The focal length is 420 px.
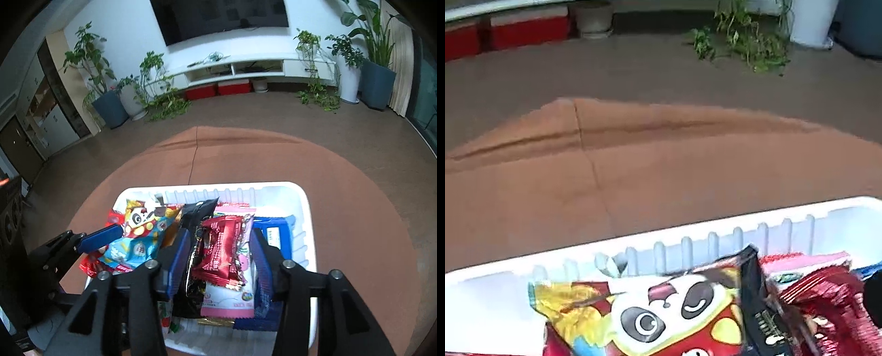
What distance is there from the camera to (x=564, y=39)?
6.050 feet

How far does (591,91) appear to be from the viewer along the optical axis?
4.733ft

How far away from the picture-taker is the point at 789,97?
5.034 ft

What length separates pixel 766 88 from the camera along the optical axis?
61.67 inches

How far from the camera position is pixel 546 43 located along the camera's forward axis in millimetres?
1813

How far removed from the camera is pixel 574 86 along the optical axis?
4.817 feet

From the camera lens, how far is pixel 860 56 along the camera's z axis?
212.0 cm

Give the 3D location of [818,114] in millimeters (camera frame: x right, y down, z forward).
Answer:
(557, -249, 1457)

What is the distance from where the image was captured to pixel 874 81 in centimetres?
184.3

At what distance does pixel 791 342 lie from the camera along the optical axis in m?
0.141
